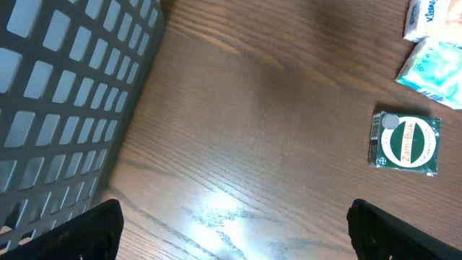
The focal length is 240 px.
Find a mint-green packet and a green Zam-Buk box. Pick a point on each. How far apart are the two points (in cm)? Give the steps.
Mint-green packet: at (430, 73), depth ≈ 25.3 cm
Green Zam-Buk box: at (405, 133), depth ≈ 25.6 cm
Difference in the image plane ≈ 7.1 cm
Depth difference = 25.6 - 25.3 = 0.3 cm
Straight-line distance = sqrt(difference in the image plane^2 + depth difference^2) = sqrt(7.1^2 + 0.3^2) = 7.1 cm
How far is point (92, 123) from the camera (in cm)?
23.1
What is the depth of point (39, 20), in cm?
14.4
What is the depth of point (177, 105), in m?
0.32
